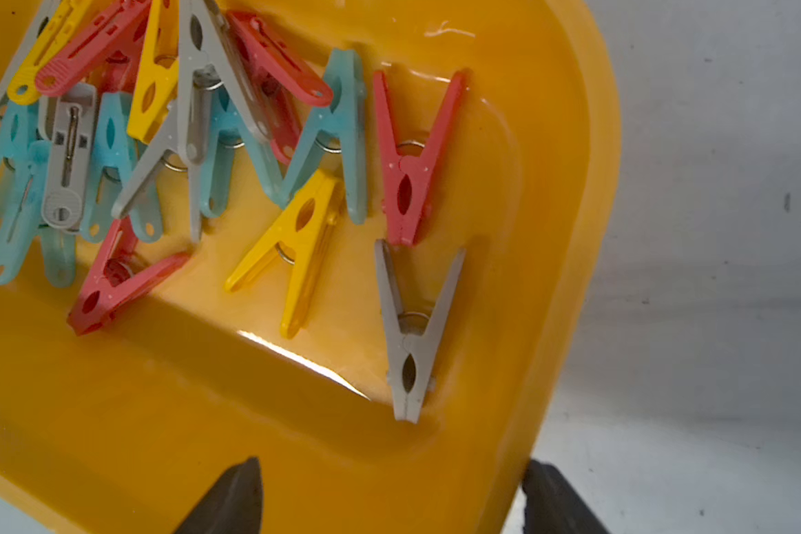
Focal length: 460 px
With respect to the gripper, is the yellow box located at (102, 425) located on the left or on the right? left
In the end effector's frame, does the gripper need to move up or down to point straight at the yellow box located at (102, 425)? down
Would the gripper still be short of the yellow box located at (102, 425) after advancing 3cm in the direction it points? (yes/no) yes
